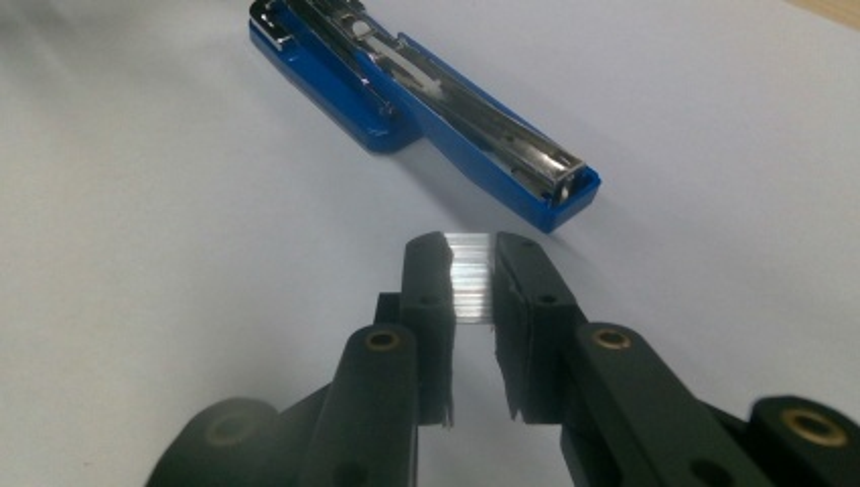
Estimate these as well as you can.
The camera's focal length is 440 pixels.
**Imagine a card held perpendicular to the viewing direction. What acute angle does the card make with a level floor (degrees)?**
33°.

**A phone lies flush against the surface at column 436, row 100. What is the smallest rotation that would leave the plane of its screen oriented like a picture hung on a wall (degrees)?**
81°.

